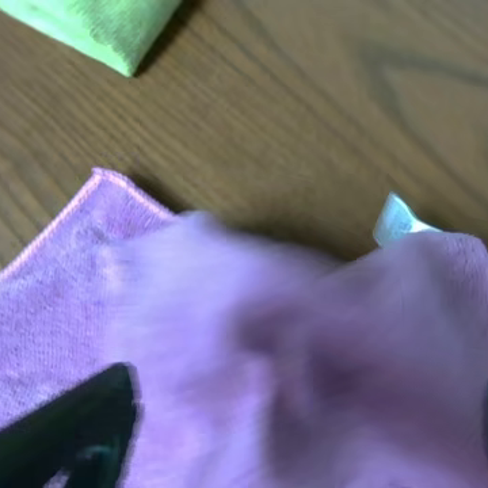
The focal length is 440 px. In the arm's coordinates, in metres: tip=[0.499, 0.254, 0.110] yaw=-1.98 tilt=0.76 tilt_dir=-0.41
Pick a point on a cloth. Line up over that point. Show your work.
Cloth: at (317, 361)
Where the gripper would land: (309, 399)
Gap right in the picture ≈ 0.003 m
Gap up in the picture ≈ 0.014 m
Picture right, in the arm's axes = (cos(yaw), sin(yaw)) = (cos(-1.98), sin(-1.98)) = (-0.398, -0.917)
Picture up, in the arm's axes = (-sin(yaw), cos(yaw)) = (0.917, -0.398)
Move = gap right × picture right + gap up × picture up = 0.003 × (-0.398, -0.917) + 0.014 × (0.917, -0.398) = (0.012, -0.008) m
Goal = tip + move = (0.499, 0.254) + (0.012, -0.008) = (0.511, 0.246) m
Distance to move = √(0.012² + (-0.008)²) = 0.014 m
Lined up already (within 0.02 m)? 0.014 < 0.02, so yes
